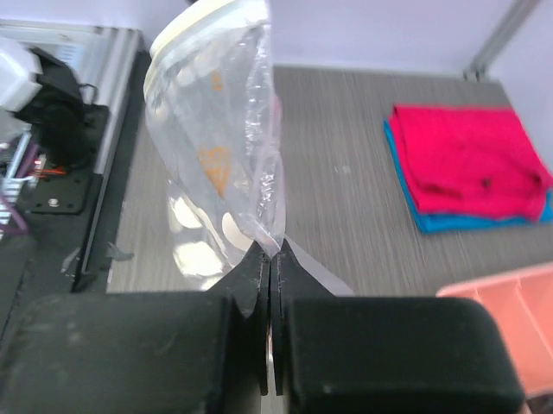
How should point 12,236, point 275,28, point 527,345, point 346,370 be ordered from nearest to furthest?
1. point 346,370
2. point 527,345
3. point 12,236
4. point 275,28

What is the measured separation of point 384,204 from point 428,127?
163mm

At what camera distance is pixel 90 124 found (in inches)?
20.68

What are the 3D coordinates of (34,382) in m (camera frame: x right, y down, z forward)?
(-0.022, 0.016, 0.030)

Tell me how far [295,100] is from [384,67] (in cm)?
27.1

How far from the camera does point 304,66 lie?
26.00 inches

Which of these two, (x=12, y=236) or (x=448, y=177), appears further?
(x=448, y=177)

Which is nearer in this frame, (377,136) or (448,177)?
(448,177)

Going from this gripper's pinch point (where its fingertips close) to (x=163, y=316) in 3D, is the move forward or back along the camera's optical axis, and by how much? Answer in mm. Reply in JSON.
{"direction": "back", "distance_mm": 116}

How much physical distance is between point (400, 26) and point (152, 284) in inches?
25.56

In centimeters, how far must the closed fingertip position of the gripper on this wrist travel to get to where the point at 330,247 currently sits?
33.6

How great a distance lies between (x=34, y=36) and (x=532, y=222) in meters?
0.91

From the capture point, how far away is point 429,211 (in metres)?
0.48

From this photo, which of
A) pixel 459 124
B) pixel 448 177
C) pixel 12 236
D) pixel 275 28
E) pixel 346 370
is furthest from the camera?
pixel 275 28

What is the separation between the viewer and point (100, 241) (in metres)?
0.45

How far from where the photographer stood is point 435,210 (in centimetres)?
47.8

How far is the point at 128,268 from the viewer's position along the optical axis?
16.94 inches

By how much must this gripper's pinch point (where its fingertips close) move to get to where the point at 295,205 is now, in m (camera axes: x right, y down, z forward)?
(0.028, -0.019, 0.352)

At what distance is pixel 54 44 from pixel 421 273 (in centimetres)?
73.9

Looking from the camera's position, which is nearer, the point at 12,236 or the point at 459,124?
the point at 12,236

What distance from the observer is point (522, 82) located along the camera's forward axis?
25.33 inches

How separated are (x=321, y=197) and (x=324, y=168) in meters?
0.06

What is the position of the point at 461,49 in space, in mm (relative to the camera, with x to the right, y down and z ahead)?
(391, -334, 711)

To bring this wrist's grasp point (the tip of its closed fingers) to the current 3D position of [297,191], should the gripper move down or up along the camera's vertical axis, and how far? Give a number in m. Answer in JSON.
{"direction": "up", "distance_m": 0.042}

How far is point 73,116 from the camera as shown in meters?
0.41

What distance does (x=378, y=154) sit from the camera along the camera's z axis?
56.6 cm

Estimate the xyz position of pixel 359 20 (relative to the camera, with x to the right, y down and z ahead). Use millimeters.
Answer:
(157, -361, 649)
